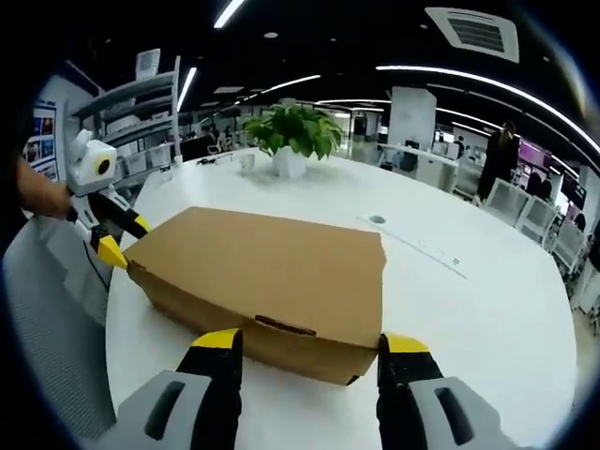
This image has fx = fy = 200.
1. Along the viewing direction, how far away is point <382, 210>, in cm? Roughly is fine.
51 centimetres
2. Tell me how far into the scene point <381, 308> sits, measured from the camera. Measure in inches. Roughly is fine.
5 inches
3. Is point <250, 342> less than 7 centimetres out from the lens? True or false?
false
